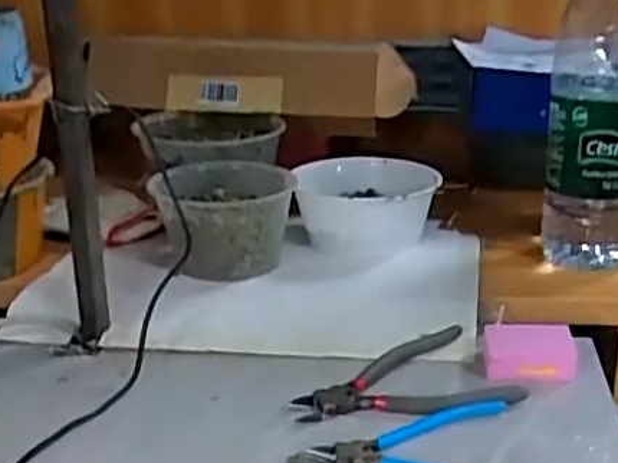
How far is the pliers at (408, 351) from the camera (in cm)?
65.5
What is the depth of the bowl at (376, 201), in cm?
90.4
